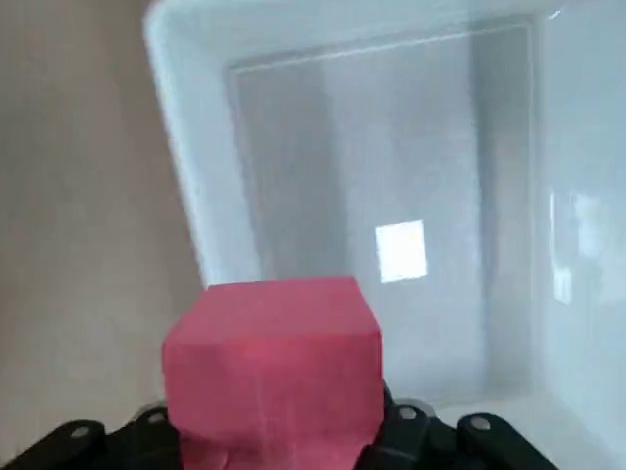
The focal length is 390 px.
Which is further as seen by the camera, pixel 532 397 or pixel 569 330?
pixel 532 397

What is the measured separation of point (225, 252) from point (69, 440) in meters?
0.143

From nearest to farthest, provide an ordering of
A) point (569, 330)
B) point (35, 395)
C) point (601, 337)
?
point (601, 337)
point (569, 330)
point (35, 395)

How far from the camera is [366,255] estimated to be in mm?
304

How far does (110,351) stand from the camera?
0.322m

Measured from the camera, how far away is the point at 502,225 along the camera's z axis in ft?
0.979

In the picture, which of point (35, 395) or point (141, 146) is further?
point (35, 395)

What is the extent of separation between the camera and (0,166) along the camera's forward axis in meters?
0.285

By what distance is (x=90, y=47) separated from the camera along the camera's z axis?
26.6 cm

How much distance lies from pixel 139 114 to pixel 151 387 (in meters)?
0.225

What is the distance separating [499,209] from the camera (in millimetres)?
295

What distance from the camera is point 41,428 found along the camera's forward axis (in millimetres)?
339

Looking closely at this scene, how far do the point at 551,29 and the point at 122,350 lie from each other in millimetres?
396

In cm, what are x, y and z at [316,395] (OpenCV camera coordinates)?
(0.1, 4.6, 10.9)

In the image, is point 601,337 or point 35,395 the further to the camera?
point 35,395

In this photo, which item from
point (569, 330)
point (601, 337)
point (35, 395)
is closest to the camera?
point (601, 337)

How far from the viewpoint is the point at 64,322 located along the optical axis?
1.033 ft

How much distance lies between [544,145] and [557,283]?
0.103m

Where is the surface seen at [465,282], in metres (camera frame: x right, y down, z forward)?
(0.122, 0.038, 0.310)

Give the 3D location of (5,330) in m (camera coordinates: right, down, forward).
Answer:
(-0.253, 0.079, 0.316)

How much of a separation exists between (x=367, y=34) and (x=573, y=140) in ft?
0.490

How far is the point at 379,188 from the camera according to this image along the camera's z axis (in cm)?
29.1

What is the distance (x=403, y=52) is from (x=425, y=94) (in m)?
0.033
